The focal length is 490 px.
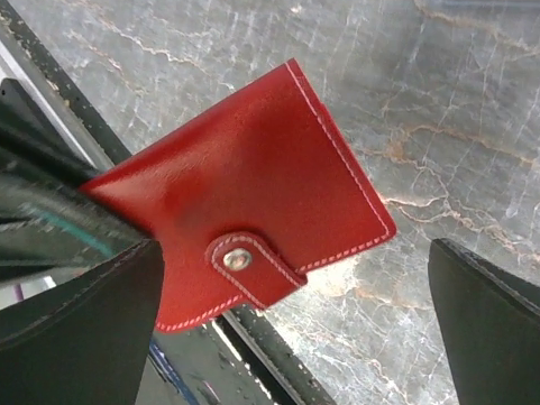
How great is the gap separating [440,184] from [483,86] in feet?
0.169

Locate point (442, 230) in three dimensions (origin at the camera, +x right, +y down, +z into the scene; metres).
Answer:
(0.088, 0.014, 0.241)

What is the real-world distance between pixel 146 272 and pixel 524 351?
0.309ft

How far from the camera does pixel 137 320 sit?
12.8 cm

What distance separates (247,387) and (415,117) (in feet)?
0.668

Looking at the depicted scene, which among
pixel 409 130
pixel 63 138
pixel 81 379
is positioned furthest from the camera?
pixel 63 138

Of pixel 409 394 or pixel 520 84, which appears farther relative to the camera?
pixel 409 394

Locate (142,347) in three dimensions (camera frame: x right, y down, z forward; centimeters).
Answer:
(-3.4, 3.8, 13.1)

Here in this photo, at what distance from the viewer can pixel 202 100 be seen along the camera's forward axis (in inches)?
13.09

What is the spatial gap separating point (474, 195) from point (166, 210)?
15.3 cm

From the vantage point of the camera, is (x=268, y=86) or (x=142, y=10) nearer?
(x=268, y=86)

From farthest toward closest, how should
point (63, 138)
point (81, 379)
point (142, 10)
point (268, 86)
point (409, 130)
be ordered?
1. point (63, 138)
2. point (142, 10)
3. point (409, 130)
4. point (268, 86)
5. point (81, 379)

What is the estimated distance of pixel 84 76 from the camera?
40.8 centimetres

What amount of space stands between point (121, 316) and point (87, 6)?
0.359m

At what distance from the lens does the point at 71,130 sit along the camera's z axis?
418 millimetres

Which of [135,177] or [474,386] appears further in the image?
[135,177]

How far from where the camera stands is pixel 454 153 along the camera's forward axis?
236mm

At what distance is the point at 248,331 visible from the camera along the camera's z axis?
0.331m

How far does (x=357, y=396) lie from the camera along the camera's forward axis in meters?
0.276

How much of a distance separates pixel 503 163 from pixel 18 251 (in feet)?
0.666

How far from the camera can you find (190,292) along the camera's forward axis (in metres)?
0.180

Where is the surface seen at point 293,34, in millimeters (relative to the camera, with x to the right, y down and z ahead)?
(14, -100, 287)

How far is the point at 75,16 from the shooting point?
16.20 inches
